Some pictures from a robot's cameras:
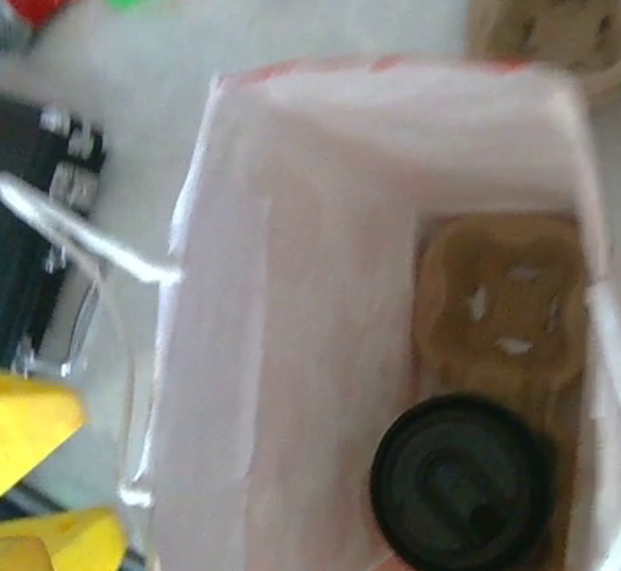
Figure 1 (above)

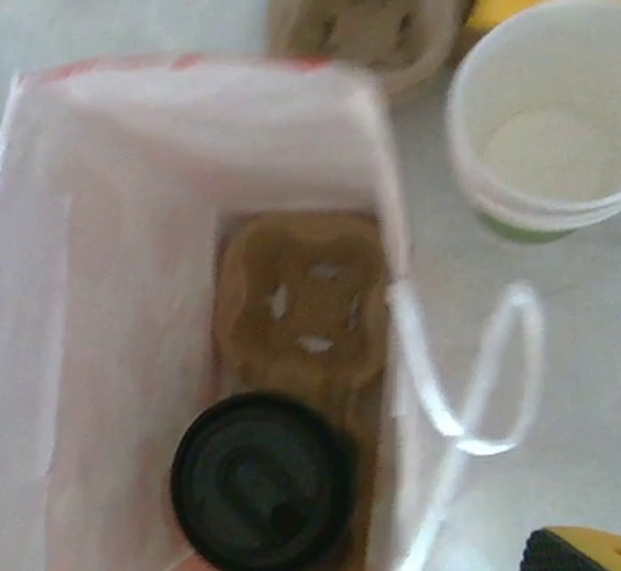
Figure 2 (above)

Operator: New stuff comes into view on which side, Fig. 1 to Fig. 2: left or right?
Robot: Right
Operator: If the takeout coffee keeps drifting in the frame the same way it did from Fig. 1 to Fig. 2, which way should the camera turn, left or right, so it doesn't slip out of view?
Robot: Left
